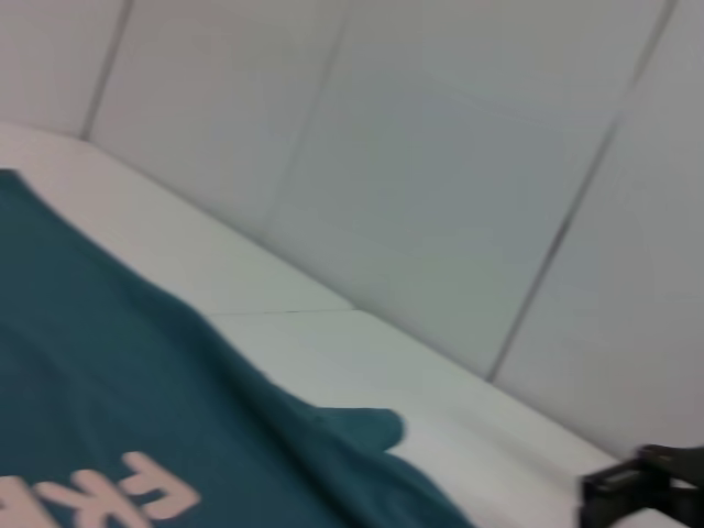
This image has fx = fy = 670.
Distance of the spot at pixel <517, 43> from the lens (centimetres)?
~81.7 centimetres
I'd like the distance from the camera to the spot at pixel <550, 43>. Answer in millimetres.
~800 millimetres
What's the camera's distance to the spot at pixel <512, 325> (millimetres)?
~816 millimetres
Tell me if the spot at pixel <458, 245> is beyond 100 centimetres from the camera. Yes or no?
no
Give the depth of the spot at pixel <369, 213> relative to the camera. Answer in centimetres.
~90.6 centimetres
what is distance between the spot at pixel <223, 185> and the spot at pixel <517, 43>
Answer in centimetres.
~46.5 centimetres
